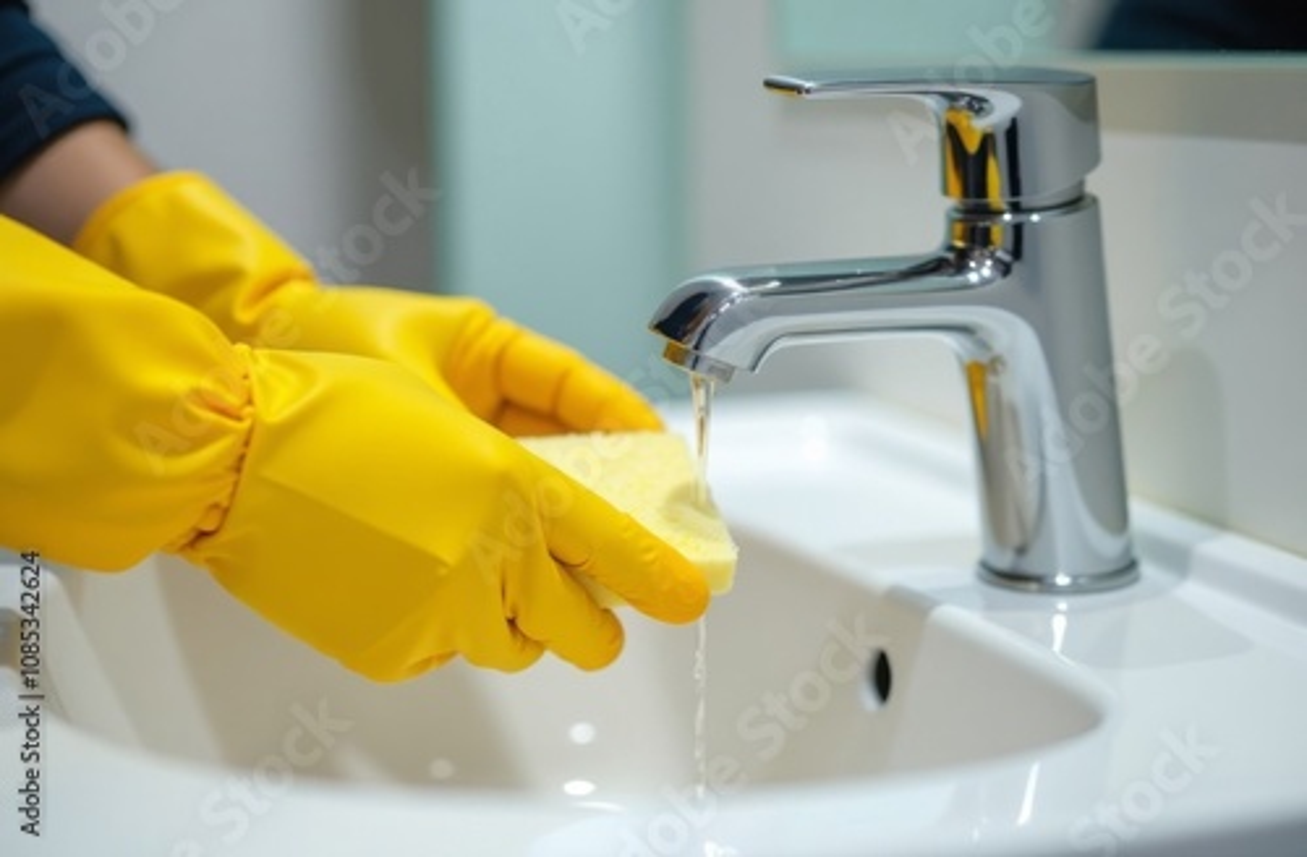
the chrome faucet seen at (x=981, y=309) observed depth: 80.9 cm
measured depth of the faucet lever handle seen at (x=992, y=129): 78.9 cm
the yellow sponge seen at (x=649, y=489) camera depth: 83.2 cm
